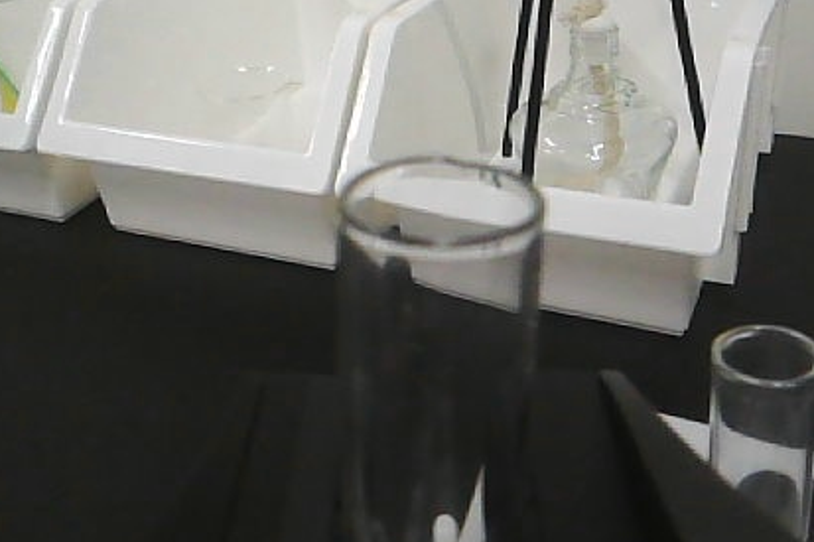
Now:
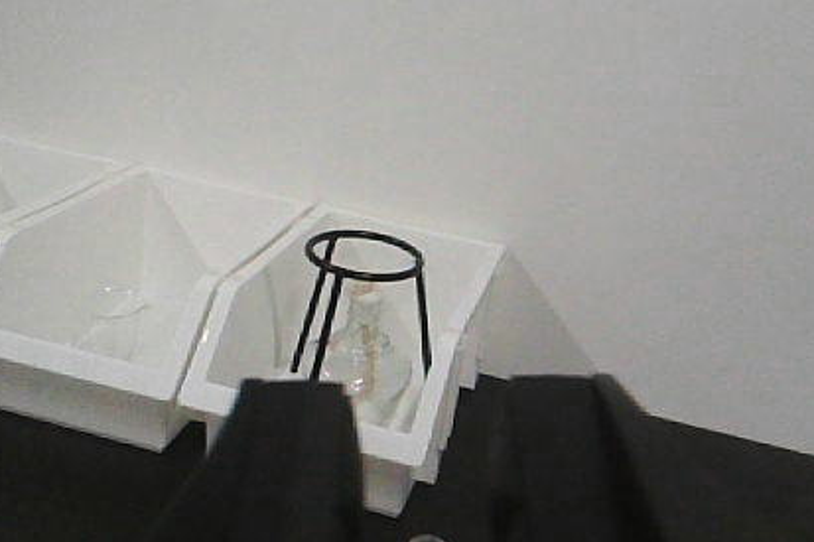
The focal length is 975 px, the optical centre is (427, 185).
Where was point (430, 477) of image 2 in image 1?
[728, 275]
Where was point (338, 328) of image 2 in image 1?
[557, 76]
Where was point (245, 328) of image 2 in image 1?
[423, 88]
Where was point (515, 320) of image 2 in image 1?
out of view
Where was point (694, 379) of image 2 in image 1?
out of view
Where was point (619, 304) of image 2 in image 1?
out of view
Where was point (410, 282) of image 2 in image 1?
out of view
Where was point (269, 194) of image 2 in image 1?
out of view
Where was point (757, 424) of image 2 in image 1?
out of view
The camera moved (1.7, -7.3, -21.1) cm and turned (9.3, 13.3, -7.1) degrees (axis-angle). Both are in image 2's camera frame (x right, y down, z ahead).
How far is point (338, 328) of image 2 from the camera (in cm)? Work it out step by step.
Same point in image 1: (557, 76)
Lens distortion: small
With the camera's turn undone = (557, 76) rotated by (-9.3, -13.3, 7.1) degrees = (332, 238)
Disparity in y = 238 - 328 = -90 px
Pixels from centre = 238 - 185 = 53 px
Depth = (focal length * move down - pixels from centre * move ahead) / disparity = (975 * (-7.3) - 53 * (-21.1)) / (-90) = (-7117.5 - (-1118.3)) / (-90) = -5999.2 / (-90) = 66.7 cm
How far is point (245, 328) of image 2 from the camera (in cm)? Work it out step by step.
Same point in image 1: (423, 88)
Lens distortion: small
With the camera's turn undone = (423, 88) rotated by (-9.3, -13.3, 7.1) degrees = (195, 232)
Disparity in y = 232 - 328 = -96 px
Pixels from centre = 232 - 185 = 47 px
Depth = (focal length * move down - pixels from centre * move ahead) / disparity = (975 * (-7.3) - 47 * (-21.1)) / (-96) = (-7117.5 - (-991.7)) / (-96) = -6125.8 / (-96) = 63.8 cm
